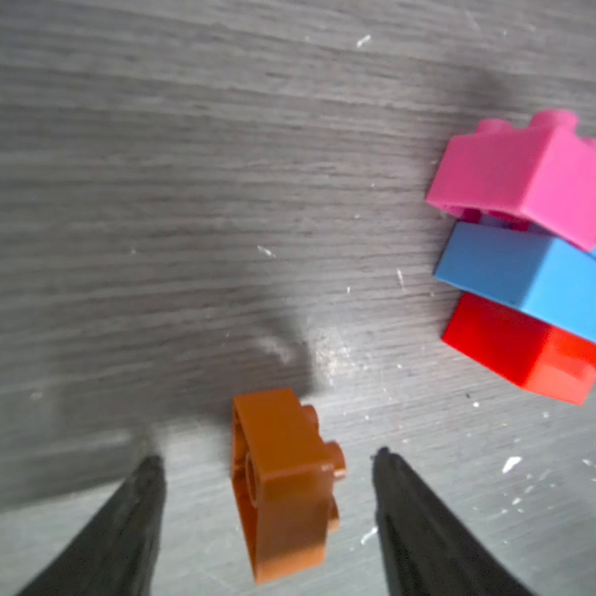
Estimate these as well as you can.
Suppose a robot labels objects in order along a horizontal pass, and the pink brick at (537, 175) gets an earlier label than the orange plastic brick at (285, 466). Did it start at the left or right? Right
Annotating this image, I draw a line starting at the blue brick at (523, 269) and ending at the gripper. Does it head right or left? Left
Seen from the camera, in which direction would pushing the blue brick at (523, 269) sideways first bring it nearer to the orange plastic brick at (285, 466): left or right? Left
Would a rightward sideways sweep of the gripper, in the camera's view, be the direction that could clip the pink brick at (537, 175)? Yes
